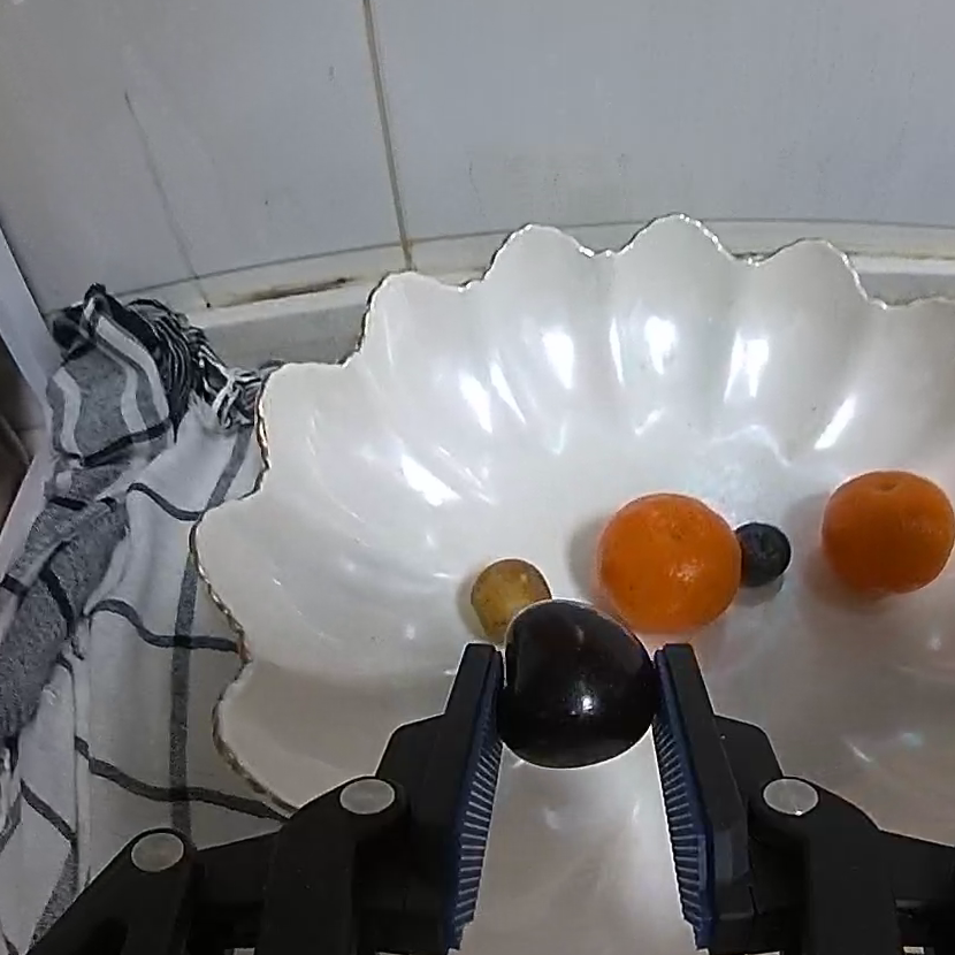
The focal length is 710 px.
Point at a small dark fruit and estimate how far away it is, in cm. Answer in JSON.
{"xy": [581, 690], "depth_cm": 11.0}
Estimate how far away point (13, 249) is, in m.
0.255
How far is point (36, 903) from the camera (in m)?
0.153
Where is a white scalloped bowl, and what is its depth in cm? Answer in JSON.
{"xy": [504, 411], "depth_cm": 27.1}
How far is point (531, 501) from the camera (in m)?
0.261
